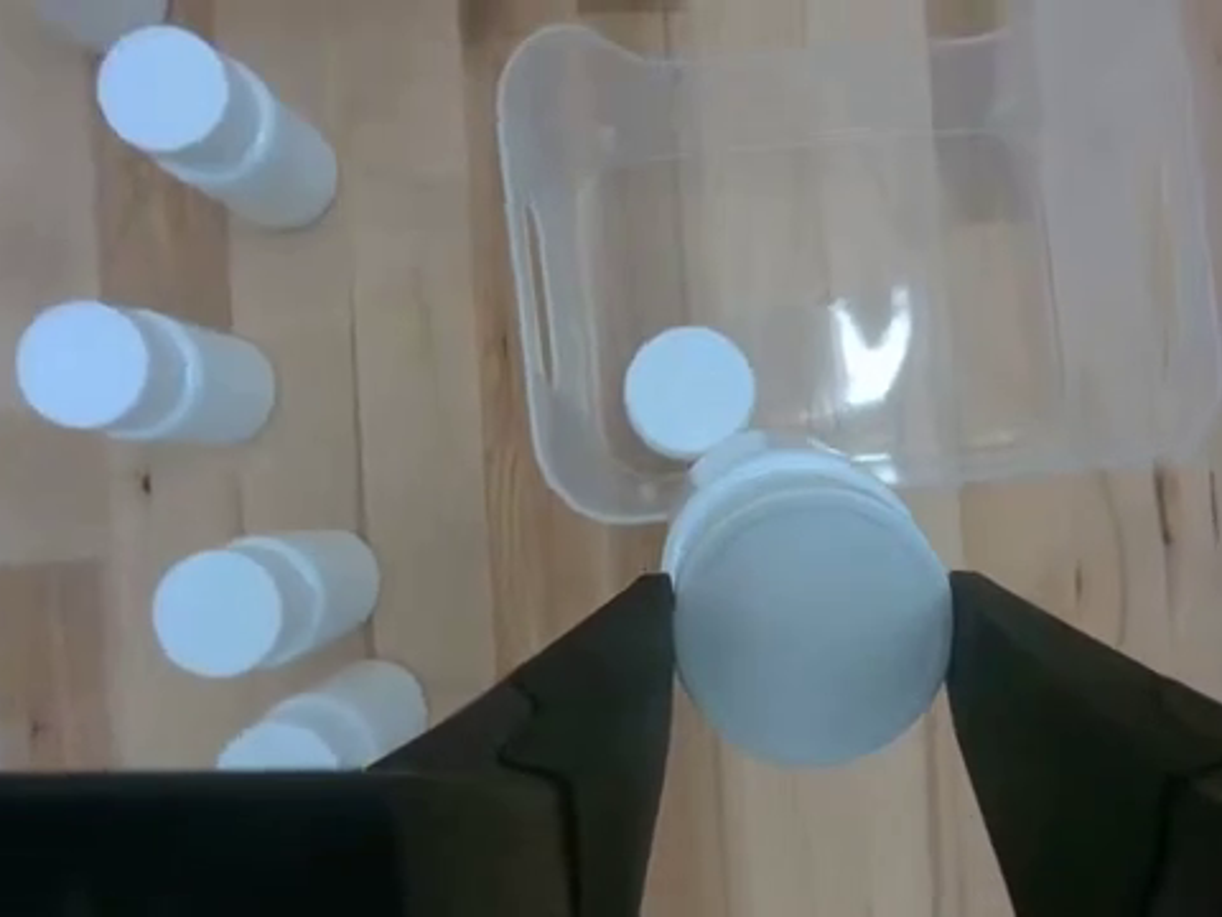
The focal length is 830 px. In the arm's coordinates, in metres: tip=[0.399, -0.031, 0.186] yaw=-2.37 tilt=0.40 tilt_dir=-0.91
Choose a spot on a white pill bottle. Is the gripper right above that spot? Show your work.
White pill bottle: at (808, 607)
Spot straight below the gripper: (807, 608)
Gap right in the image ≈ 0.000 m
Gap up in the image ≈ 0.001 m
Image right, in the arm's axes = (cos(yaw), sin(yaw)) = (cos(-2.37), sin(-2.37)) = (-0.717, -0.697)
Image up, in the arm's axes = (-sin(yaw), cos(yaw)) = (0.697, -0.717)
Move = gap right × image right + gap up × image up = 0.000 × (-0.717, -0.697) + 0.001 × (0.697, -0.717) = (0.001, -0.001) m
Target = tip + move = (0.399, -0.031) + (0.001, -0.001) = (0.400, -0.032) m
Length of the move = √(0.001² + (-0.001)²) = 0.001 m
Lined up (within 0.02 m)? 0.001 < 0.02, so yes
